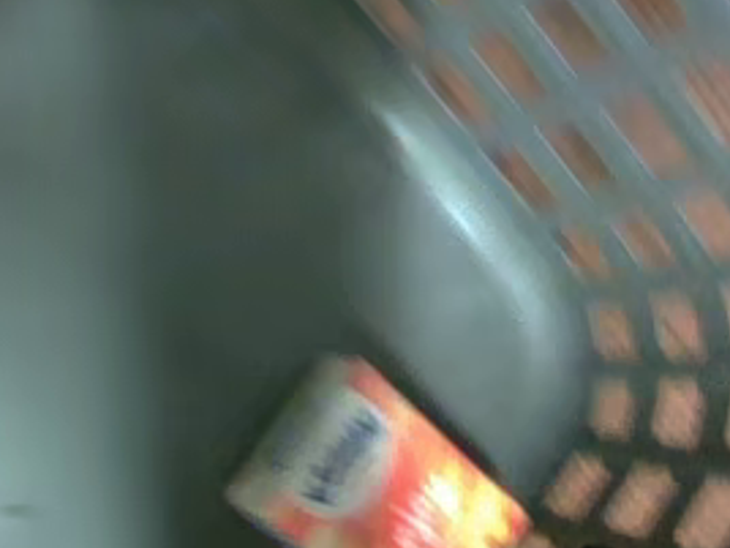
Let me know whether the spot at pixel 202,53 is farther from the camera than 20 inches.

no

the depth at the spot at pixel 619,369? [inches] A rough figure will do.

around 12 inches

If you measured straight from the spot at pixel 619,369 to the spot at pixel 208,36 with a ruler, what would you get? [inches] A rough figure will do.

around 7 inches

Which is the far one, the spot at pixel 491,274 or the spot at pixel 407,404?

the spot at pixel 491,274

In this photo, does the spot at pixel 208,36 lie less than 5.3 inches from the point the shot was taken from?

no

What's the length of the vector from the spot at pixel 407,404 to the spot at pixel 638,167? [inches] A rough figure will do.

around 4 inches

